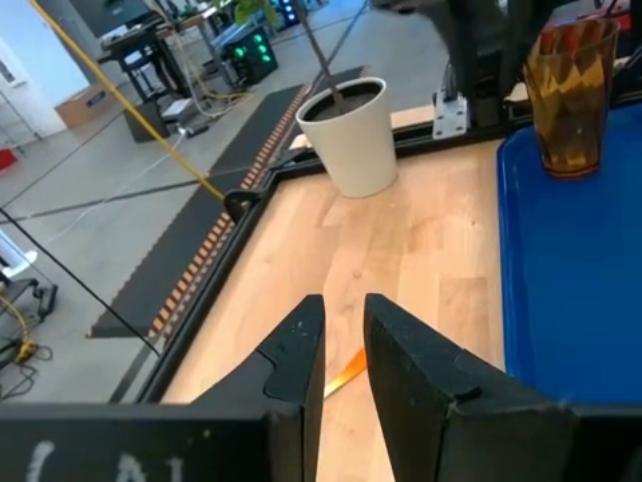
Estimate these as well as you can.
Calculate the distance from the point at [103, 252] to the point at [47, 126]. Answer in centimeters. About 393.9 centimeters.
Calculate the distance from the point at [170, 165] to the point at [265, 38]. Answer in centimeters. About 225.1 centimeters.
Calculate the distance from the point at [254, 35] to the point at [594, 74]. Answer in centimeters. About 516.5 centimeters.
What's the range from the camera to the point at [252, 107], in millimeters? Estimated at 4279 millimeters.
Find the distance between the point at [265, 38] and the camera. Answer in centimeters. Looks like 511.0 centimeters.
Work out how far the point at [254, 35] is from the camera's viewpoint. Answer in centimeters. Approximately 499.5 centimeters.
